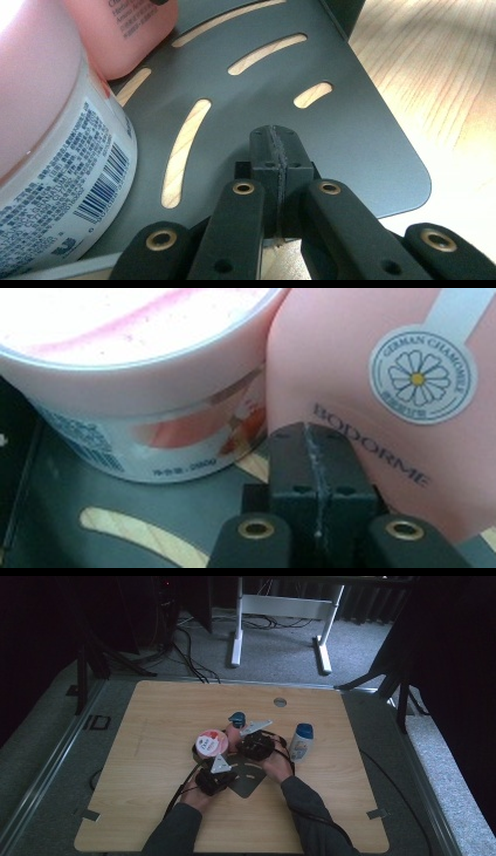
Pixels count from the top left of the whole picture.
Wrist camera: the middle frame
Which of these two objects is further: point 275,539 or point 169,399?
point 169,399

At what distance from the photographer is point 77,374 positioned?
0.317ft

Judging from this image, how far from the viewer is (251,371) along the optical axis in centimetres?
11.4

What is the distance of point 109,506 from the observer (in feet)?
0.502

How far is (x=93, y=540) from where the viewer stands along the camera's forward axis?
0.484 feet

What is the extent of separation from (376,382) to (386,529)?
0.032 meters

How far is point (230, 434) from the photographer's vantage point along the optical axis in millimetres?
137

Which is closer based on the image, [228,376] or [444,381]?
[444,381]

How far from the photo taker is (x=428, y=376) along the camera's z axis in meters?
0.082

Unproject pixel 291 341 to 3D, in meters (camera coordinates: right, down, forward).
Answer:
(0.010, -0.019, 0.097)

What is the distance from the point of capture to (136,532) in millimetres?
149

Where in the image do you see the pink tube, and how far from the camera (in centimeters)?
(478, 352), 7.6 centimeters

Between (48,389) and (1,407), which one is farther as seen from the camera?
(1,407)

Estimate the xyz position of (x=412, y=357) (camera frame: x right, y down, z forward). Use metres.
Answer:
(0.032, -0.014, 0.083)

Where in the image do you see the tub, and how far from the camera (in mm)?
(128, 313), 102 mm

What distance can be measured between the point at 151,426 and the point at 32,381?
0.098 ft

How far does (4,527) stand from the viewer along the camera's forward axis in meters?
0.147
